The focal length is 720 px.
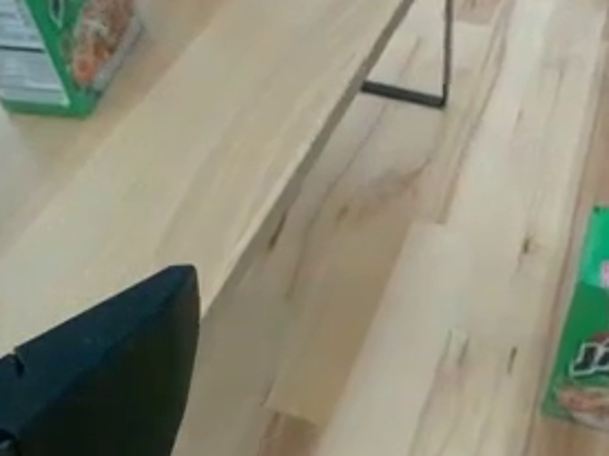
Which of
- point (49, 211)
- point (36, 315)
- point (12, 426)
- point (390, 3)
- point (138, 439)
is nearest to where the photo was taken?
point (12, 426)

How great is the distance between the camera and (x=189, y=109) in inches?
13.04

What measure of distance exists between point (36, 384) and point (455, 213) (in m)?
0.42

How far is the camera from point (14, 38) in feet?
0.99

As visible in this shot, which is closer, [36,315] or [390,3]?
[36,315]

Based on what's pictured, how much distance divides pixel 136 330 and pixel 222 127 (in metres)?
0.24

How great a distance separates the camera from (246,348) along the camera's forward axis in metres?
0.42

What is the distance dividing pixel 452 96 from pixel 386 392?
252 millimetres

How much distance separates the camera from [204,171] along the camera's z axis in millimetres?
304

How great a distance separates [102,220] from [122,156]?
0.120ft

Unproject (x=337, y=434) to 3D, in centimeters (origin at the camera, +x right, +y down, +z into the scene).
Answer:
(1.8, 10.7, 38.1)

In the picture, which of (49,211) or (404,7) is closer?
(49,211)

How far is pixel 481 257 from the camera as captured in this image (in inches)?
17.47

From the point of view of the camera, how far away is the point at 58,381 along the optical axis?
7.1 cm

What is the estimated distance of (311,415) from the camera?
39.0 cm

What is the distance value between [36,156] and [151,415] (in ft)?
0.85

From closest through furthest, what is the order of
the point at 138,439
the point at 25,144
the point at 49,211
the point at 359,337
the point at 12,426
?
the point at 12,426, the point at 138,439, the point at 49,211, the point at 25,144, the point at 359,337

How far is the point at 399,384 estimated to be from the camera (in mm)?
396

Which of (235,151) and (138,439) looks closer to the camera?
(138,439)

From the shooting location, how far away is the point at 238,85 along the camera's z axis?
0.34 m

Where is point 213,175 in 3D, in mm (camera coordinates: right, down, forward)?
(-38, -22, 302)

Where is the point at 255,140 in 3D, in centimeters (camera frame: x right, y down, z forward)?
(-2.1, -3.9, 31.3)

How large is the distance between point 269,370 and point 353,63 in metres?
0.18
